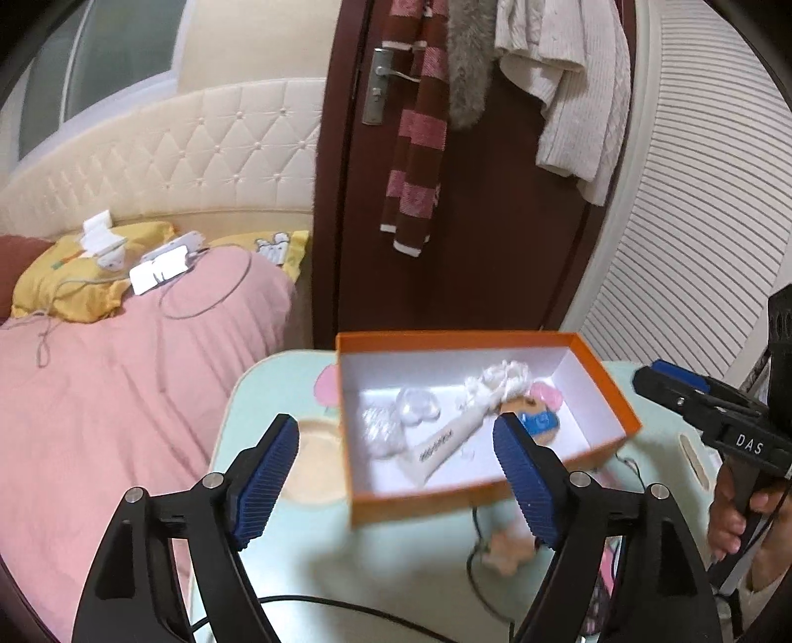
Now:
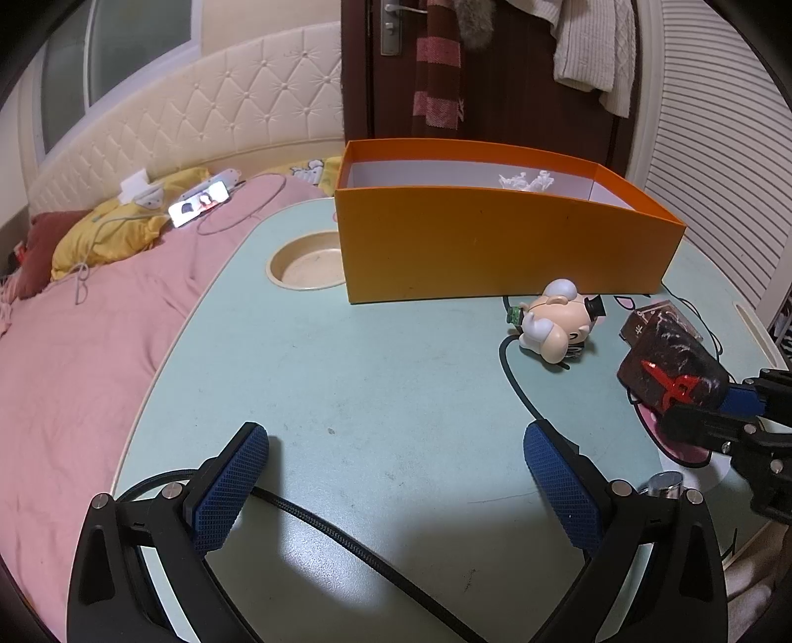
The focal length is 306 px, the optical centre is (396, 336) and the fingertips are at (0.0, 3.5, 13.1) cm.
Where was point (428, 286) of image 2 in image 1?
[413, 505]
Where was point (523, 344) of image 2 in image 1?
[484, 559]
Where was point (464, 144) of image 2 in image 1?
[454, 337]
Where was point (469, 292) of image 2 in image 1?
[445, 506]
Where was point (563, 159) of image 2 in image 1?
[542, 336]
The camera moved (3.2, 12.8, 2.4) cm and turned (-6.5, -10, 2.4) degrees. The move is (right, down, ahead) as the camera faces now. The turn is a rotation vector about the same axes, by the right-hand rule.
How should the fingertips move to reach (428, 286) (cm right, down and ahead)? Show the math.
Same point in image 1: (413, 505)
Lens distortion: too large to triangulate
Estimated depth ≈ 16.5 cm
Right of the camera = (x - centre x) · depth / focal length = (428 - 396) · 16.5 / 306 = 1.7 cm
Down from the camera = (y - centre y) · depth / focal length = (286 - 336) · 16.5 / 306 = -2.7 cm
From the fingertips = (right, down, depth) - fingertips = (1.7, -2.7, 16.5) - (0.0, 3.5, 13.1) = (1.7, -6.2, 3.4) cm
If I closed now, would that point be between the fingertips? no
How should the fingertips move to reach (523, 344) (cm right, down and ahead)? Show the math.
Same point in image 1: (484, 559)
Lens distortion: too large to triangulate
Estimated depth ≈ 14.0 cm
Right of the camera ≈ 6.2 cm
Down from the camera ≈ 0.4 cm
From the fingertips = (right, down, depth) - fingertips = (6.2, 0.4, 14.0) - (0.0, 3.5, 13.1) = (6.2, -3.1, 0.9) cm
If I closed now, would that point be between the fingertips? no
